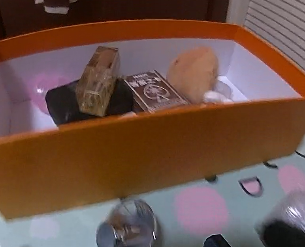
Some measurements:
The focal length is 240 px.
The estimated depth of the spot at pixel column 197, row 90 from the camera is 186 mm.
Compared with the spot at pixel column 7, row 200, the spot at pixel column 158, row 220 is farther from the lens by 30 mm.
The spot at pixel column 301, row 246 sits 99 mm from the camera.
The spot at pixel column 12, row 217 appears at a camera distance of 119 mm.
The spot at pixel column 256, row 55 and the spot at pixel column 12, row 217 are 245 mm apart.
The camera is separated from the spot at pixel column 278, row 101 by 128 mm.
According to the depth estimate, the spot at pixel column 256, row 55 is 220 mm from the camera.
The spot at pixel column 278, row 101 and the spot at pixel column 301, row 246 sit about 79 mm from each other.
